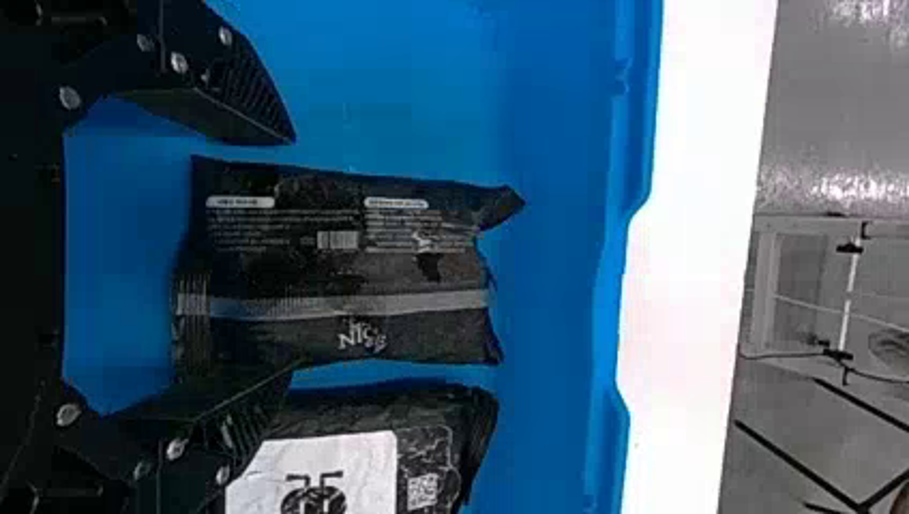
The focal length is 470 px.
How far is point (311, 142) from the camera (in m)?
0.192
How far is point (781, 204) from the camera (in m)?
1.610
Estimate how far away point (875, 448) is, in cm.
211.2
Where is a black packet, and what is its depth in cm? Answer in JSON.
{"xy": [333, 273], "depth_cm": 18.5}
